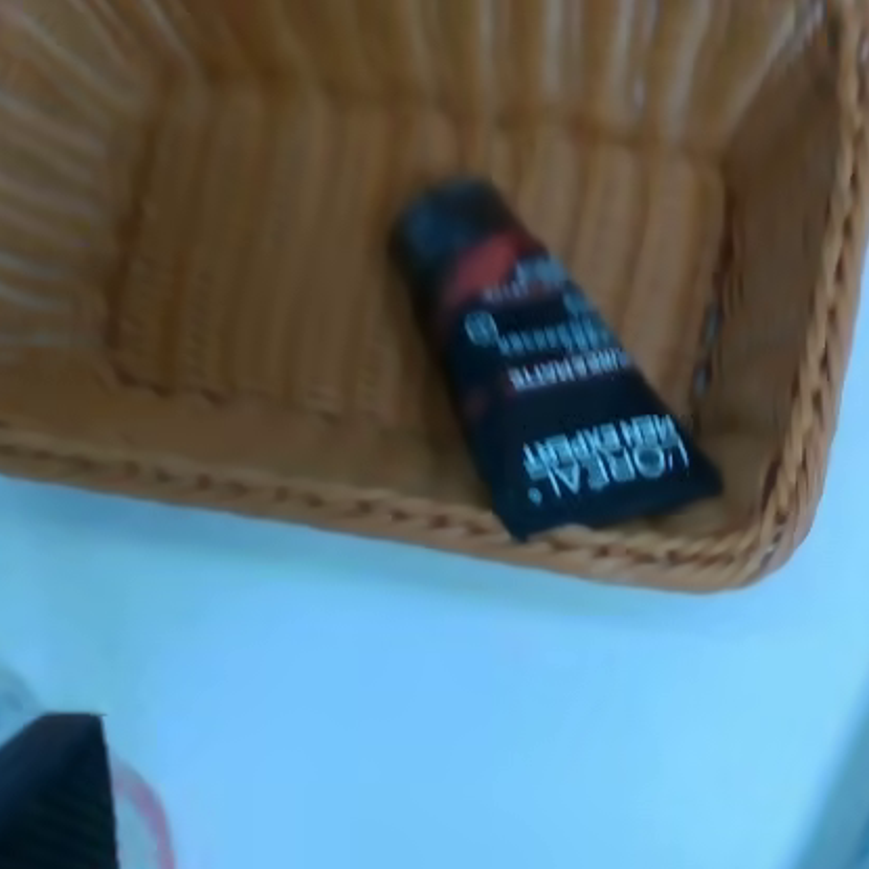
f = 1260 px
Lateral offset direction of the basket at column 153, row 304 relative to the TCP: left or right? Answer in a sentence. Measured against the claw, the basket at column 153, row 304 lies left.
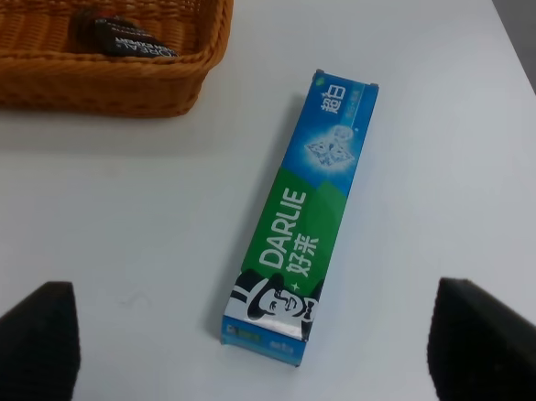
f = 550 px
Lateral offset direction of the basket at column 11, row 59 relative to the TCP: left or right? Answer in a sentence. Measured against the claw, the basket at column 11, row 59 lies left.
